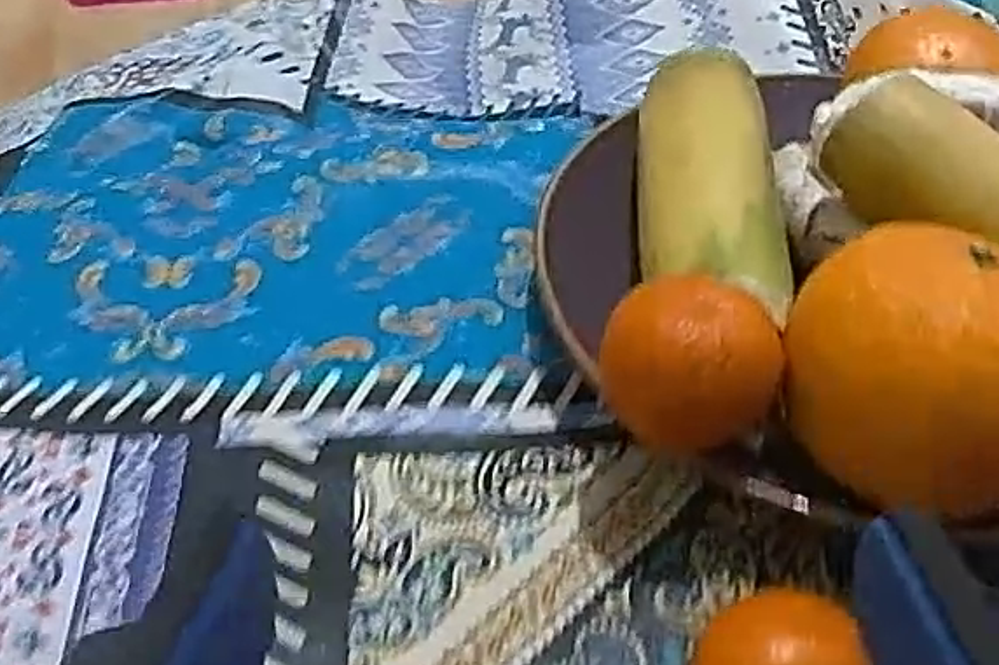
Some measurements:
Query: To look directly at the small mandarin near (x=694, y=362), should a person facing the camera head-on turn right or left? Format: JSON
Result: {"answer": "left"}
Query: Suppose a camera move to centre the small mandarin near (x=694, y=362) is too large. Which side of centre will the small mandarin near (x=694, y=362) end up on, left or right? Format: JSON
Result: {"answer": "left"}
